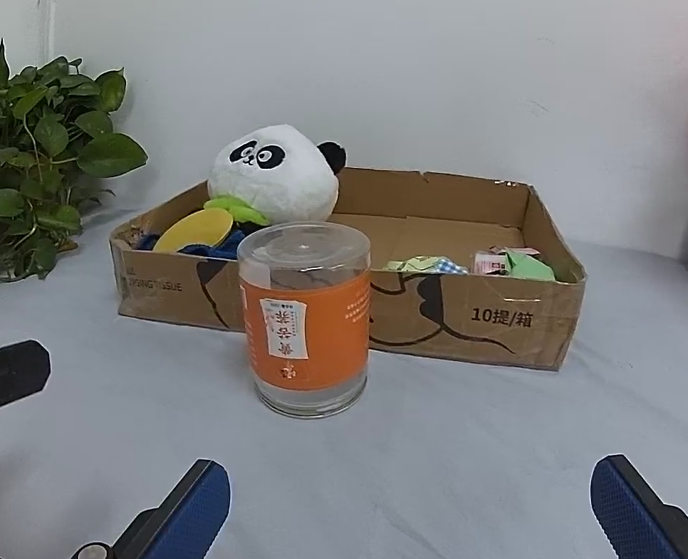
camera range to the point at (587, 102) = 53.9 cm
farther item, the point at (467, 87) vs the point at (294, 429) = the point at (467, 87)
distance to the point at (430, 35) minus distance to the point at (30, 407) = 25.7 cm
the point at (430, 35) to the point at (214, 265) dist = 44.9 cm
estimated depth of the point at (214, 265) = 37.5 cm
range the point at (209, 279) to the point at (30, 407) = 20.5 cm
line length the point at (467, 87) to the point at (587, 102) = 18.1 cm
depth of the point at (209, 279) = 38.3 cm
